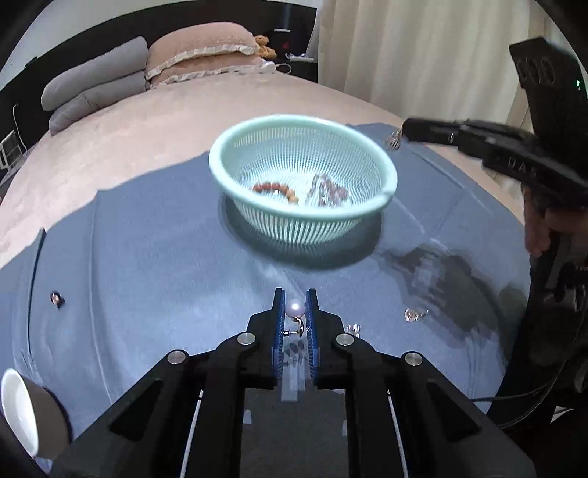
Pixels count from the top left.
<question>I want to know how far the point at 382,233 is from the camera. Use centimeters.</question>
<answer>around 25.9 cm</answer>
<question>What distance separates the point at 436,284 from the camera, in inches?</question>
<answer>around 8.6 in</answer>
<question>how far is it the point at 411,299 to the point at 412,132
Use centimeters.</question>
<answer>around 16.0 cm</answer>
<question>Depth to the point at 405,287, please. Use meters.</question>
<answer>around 0.213 m</answer>
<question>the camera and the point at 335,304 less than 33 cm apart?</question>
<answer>yes</answer>
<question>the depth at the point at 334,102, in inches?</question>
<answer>around 24.6 in</answer>
